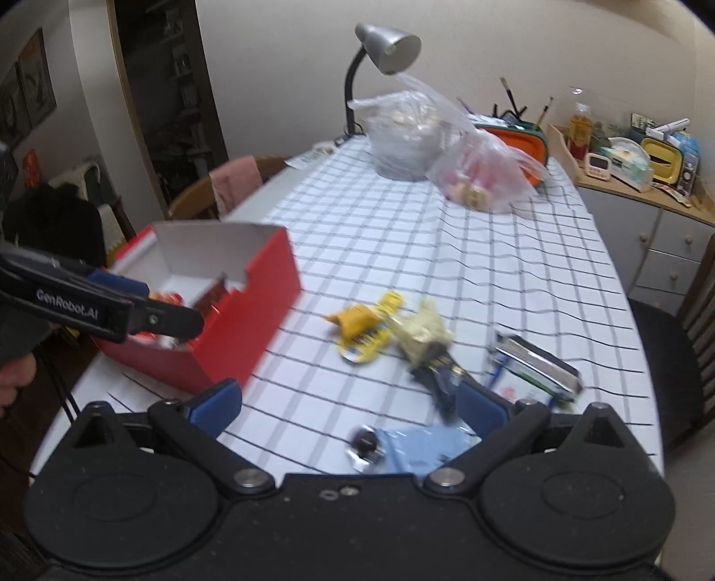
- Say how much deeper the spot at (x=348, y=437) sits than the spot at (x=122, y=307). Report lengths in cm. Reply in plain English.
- 17.6 cm behind.
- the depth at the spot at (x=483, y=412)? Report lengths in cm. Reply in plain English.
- It's about 10.5 cm away.
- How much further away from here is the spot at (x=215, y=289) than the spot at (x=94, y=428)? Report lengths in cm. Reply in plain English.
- About 33.5 cm.
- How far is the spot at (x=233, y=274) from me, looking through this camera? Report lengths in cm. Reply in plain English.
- About 49.7 cm from the camera.
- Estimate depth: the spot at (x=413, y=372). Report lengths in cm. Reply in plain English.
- I'd say 34.3 cm.
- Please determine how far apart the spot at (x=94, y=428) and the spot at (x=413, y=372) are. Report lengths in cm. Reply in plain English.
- It comes to 31.0 cm.
